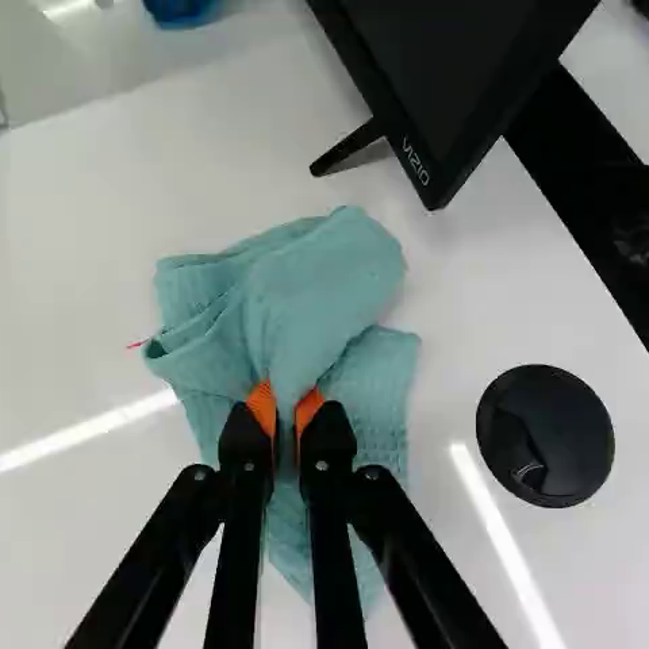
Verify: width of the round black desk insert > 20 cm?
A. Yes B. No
B. No
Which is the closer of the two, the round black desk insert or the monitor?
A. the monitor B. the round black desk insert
A. the monitor
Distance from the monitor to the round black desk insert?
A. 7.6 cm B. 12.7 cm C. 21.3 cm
C. 21.3 cm
